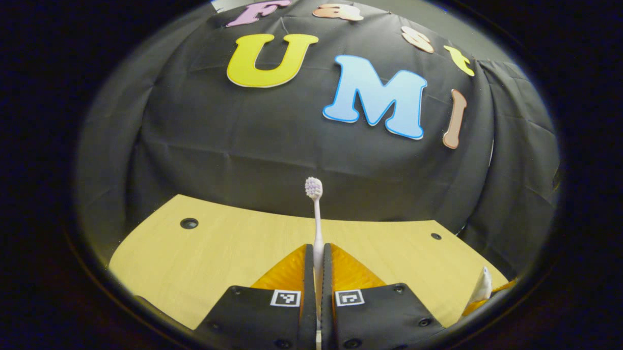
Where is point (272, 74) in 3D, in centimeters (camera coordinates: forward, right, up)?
(44.1, -13.4, 38.5)

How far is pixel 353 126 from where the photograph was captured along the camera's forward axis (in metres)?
0.516

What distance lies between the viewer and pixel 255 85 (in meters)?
0.448

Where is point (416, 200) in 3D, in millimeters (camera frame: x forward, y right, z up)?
(603, 464, -125)

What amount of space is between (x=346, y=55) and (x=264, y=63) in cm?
29.8

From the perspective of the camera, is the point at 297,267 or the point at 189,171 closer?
the point at 297,267

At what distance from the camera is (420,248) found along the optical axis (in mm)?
414

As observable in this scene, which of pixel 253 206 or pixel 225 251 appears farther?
pixel 253 206

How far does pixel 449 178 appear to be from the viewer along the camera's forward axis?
0.594 meters

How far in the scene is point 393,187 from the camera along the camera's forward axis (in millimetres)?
576

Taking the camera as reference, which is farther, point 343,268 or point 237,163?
point 237,163

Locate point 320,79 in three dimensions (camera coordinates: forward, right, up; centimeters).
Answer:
(46.7, 3.0, 36.9)

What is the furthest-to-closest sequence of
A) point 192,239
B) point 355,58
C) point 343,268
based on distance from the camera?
point 355,58 → point 192,239 → point 343,268

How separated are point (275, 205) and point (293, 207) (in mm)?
63

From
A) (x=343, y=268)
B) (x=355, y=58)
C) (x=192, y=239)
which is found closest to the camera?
(x=343, y=268)

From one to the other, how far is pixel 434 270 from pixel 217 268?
1.895ft

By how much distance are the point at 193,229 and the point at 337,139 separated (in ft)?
1.798

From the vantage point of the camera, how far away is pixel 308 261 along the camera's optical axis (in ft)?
0.323

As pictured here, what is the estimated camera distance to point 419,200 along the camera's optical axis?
605mm

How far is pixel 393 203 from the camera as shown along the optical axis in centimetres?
59.4

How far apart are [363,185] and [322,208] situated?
6.80 inches

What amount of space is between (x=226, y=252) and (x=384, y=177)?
57.2 centimetres

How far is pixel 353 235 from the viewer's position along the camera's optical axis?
0.488 m
